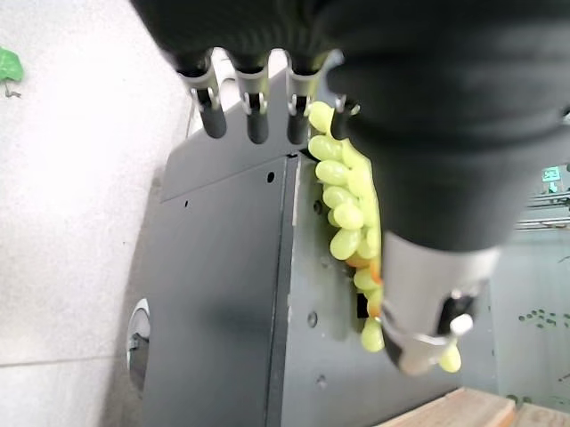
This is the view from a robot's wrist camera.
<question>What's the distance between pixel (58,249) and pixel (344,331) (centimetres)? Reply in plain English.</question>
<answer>48.0 cm</answer>
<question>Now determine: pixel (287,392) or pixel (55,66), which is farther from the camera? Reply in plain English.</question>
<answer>Pixel (55,66) lies farther out.</answer>
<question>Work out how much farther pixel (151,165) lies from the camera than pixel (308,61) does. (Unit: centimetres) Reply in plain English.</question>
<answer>It's 46.6 cm deeper.</answer>
